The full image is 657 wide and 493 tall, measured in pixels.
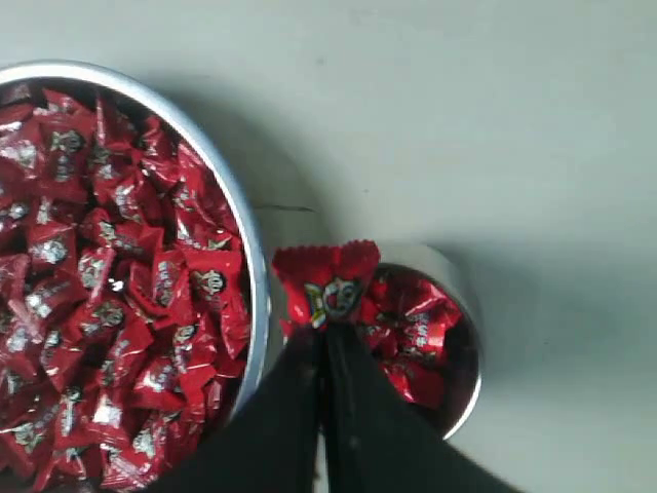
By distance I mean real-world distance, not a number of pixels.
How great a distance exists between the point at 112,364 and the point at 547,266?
214mm

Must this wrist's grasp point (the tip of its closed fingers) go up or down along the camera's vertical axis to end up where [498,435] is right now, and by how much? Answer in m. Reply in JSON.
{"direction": "down", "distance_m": 0.065}

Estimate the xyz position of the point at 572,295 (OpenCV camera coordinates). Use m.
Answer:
(0.108, 0.031, 0.224)

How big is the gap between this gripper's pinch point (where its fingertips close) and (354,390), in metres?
0.04

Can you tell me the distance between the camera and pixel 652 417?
0.719ft

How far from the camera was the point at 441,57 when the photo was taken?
23.3 cm

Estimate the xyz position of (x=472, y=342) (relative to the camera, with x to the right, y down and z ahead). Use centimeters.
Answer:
(4.9, 4.0, 17.0)

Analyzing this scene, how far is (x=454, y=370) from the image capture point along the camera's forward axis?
0.18 m

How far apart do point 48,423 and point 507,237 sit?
0.831 ft

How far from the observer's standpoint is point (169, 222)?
25.9cm

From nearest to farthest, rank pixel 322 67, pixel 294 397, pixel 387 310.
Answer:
1. pixel 294 397
2. pixel 387 310
3. pixel 322 67

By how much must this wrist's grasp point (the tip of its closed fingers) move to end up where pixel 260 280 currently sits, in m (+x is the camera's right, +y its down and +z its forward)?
(-0.028, -0.008, 0.098)

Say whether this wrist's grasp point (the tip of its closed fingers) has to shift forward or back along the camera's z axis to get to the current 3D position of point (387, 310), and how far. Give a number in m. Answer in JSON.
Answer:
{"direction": "forward", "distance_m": 0.066}

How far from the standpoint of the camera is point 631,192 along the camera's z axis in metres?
0.22

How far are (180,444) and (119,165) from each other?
13.8cm

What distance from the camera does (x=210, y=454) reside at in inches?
2.64

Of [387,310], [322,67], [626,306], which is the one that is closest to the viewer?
[387,310]

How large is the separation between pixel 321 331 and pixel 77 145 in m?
0.20

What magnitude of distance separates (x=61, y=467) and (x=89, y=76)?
19.8 cm

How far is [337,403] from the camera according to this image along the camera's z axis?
8.5 cm

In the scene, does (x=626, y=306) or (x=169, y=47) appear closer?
(x=626, y=306)

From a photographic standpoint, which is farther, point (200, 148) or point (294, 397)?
point (200, 148)

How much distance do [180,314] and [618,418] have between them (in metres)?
0.20

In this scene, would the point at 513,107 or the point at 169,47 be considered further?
the point at 169,47

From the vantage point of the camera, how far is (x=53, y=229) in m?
0.26

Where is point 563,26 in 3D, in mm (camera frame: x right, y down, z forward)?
(102, -86, 221)

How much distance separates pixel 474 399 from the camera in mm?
162
